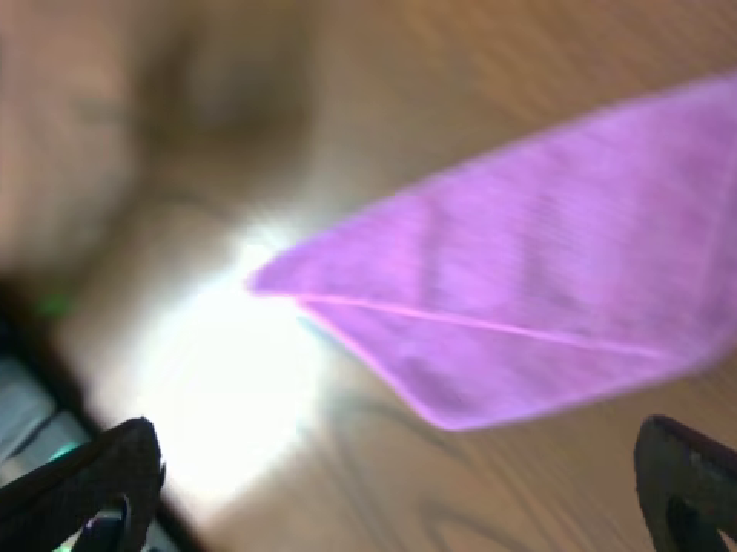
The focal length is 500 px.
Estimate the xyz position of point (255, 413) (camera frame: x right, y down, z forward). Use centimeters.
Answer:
(-8.3, 10.2, 37.3)

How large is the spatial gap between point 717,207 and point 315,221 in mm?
259

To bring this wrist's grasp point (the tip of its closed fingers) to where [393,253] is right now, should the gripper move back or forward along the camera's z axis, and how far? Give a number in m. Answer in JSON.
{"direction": "forward", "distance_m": 0.246}

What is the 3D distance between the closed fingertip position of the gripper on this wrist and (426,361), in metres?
0.250

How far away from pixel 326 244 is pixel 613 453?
0.237 meters

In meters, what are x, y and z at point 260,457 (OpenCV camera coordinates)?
(-0.080, 0.136, 0.374)

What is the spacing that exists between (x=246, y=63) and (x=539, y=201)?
0.227 m

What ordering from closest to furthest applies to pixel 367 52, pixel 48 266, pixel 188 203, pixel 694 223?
pixel 694 223, pixel 367 52, pixel 188 203, pixel 48 266

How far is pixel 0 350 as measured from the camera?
394 mm

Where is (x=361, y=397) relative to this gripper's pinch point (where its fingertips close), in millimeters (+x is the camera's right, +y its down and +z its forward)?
(-9, 52, 259)

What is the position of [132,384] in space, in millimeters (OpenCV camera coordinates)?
(-183, 84, 395)

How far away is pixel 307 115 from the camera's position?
0.350 meters

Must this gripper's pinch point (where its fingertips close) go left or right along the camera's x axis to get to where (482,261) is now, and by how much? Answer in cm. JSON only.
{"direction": "right", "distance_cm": 7.2}

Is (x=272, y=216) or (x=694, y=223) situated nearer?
(x=694, y=223)

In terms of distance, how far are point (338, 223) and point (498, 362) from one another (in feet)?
0.474

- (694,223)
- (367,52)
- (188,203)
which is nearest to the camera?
(694,223)

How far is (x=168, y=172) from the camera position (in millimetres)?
377

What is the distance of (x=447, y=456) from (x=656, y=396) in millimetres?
142

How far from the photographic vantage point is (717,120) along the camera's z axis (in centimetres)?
29.3

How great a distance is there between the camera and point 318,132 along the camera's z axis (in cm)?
34.9

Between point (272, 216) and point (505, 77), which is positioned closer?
point (505, 77)

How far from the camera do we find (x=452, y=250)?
13.10 inches

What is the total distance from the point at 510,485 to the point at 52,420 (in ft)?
1.116

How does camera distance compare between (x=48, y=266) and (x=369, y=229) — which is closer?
(x=369, y=229)

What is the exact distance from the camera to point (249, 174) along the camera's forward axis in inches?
14.28

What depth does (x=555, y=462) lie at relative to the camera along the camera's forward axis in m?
0.327

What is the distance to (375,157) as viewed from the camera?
341 mm
